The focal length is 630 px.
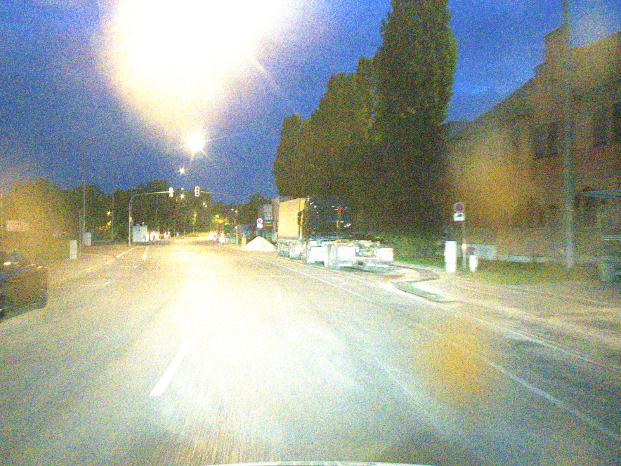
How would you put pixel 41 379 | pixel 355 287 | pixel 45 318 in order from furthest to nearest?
pixel 355 287 → pixel 45 318 → pixel 41 379

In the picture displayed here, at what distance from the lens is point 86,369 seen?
7.59m

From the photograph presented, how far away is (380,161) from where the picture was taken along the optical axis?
49.7m

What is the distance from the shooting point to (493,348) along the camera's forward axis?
9.08 m

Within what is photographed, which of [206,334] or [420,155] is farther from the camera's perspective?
[420,155]

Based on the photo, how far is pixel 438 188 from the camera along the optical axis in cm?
3755

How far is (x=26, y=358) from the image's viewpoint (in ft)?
28.0

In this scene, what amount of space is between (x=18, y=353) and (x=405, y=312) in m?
7.85

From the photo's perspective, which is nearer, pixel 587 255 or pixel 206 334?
pixel 206 334

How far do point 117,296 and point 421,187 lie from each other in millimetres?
25186

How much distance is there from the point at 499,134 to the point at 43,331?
2704cm

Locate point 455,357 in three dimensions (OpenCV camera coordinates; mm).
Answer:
(1923, 1570, 8367)

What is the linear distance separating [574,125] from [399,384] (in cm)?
2303

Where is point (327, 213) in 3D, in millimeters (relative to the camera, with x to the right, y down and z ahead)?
(947, -995, 34292)

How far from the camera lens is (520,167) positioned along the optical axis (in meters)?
30.9

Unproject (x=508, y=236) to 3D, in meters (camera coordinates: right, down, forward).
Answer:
(10.06, 0.15, 32.23)

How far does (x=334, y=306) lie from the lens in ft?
47.0

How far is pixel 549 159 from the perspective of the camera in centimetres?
2852

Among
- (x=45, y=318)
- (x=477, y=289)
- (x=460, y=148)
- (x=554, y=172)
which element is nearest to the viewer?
(x=45, y=318)

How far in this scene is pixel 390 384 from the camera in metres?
6.68

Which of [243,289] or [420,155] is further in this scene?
[420,155]

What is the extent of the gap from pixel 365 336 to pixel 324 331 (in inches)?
26.7

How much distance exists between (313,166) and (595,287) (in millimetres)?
48531
